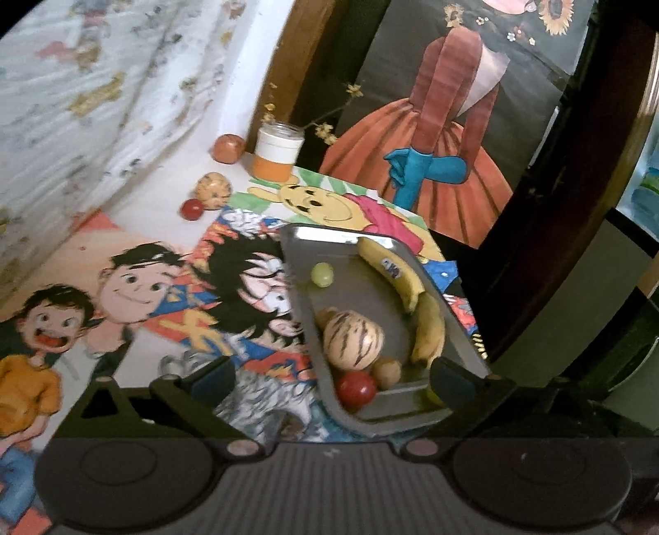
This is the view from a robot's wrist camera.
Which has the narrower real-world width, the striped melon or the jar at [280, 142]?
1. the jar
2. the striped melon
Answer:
2
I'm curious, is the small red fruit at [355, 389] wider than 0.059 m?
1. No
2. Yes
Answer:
1
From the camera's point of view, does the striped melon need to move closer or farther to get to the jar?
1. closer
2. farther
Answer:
2
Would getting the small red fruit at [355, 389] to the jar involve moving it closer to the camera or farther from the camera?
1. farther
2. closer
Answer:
1
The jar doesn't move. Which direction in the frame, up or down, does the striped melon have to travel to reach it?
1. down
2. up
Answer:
2
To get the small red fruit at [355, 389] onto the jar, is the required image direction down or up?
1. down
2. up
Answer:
2
